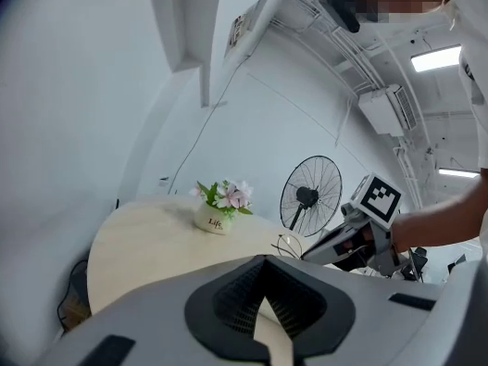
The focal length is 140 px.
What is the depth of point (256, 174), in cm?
165.3
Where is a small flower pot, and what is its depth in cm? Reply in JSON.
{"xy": [210, 220], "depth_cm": 39.6}
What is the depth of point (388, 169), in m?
2.87
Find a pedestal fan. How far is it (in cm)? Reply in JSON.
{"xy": [311, 196], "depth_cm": 124.5}
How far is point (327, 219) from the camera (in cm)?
126.0
